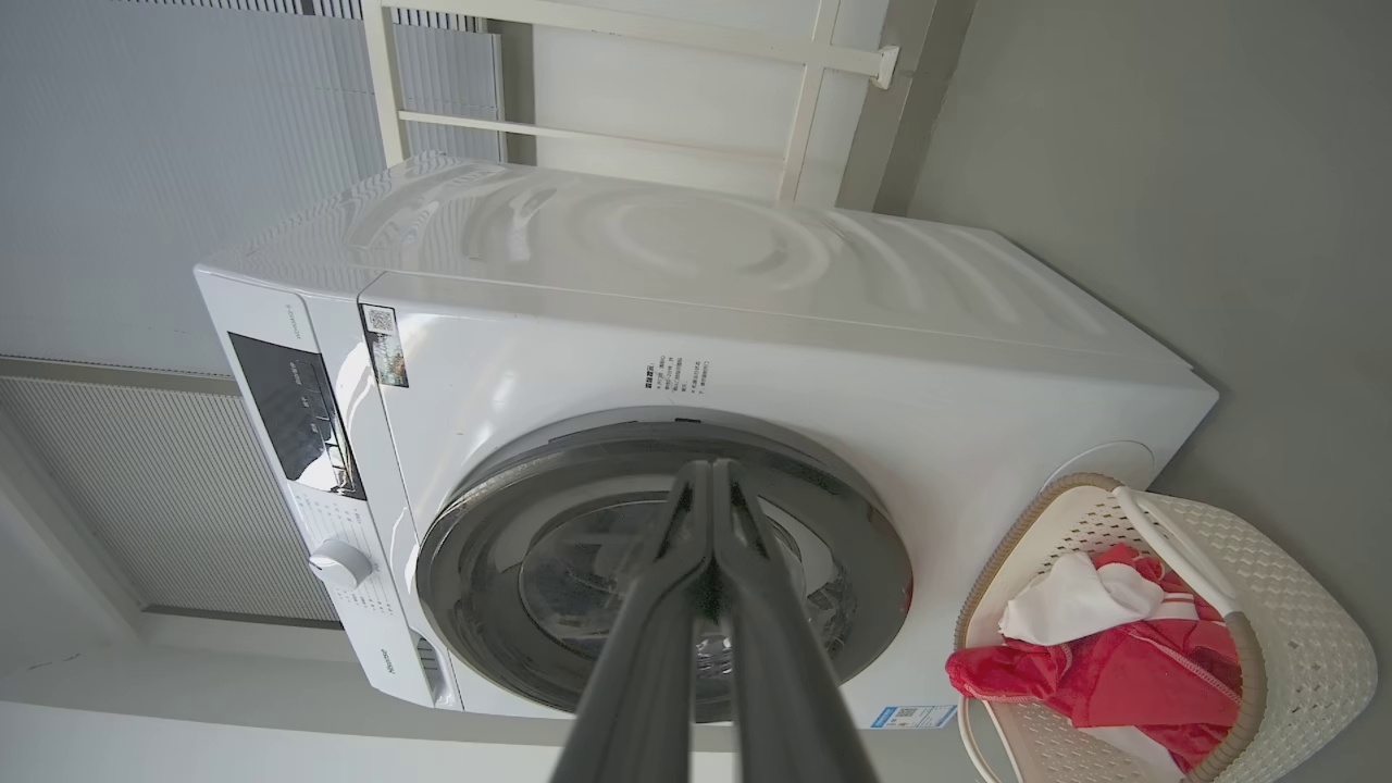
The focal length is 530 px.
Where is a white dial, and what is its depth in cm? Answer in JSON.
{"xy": [340, 563], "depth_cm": 53.4}
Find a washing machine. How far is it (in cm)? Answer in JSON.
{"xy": [519, 333], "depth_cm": 39.8}
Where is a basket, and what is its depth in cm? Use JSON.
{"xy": [1177, 529], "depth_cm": 37.5}
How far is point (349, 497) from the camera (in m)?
0.493
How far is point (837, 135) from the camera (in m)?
1.167
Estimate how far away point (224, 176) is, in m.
1.070
